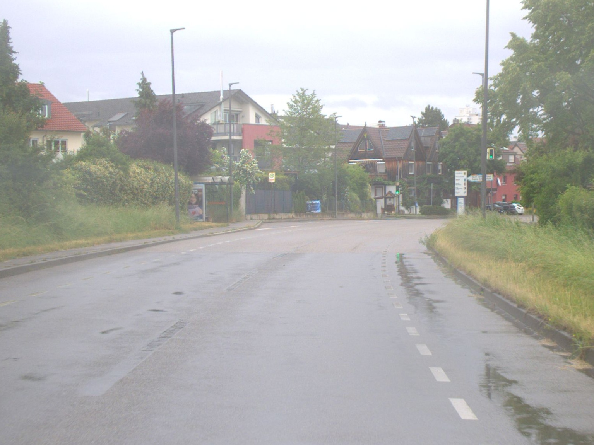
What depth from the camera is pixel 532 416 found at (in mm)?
9366

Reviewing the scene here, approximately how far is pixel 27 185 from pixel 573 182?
24.2 meters

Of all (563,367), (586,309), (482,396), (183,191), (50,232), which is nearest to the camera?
(482,396)

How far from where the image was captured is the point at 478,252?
1211 inches

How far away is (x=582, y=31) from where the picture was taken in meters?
51.8

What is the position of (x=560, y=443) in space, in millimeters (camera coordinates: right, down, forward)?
(1662, 1382, 8348)

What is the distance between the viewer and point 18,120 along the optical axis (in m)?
40.3

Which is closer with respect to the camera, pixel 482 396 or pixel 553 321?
pixel 482 396

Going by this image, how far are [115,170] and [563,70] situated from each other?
19209 mm

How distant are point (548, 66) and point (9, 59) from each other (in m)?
20.4

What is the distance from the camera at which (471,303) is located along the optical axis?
19.9 metres

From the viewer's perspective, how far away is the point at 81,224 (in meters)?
41.7

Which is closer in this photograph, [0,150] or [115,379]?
[115,379]

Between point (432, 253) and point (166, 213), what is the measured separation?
1804cm

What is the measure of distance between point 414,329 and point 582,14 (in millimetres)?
41063

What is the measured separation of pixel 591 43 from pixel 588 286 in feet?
115

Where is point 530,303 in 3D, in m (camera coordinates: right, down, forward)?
(3.09, 1.07, 17.53)

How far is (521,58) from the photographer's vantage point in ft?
172

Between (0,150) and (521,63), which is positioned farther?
(521,63)

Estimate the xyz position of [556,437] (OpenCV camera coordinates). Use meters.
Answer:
(1.71, 1.41, 8.72)

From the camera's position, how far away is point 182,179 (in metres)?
67.1

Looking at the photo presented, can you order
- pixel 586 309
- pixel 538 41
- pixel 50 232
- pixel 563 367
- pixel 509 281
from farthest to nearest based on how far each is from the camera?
pixel 538 41 > pixel 50 232 > pixel 509 281 > pixel 586 309 > pixel 563 367

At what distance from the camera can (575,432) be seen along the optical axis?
8.83m
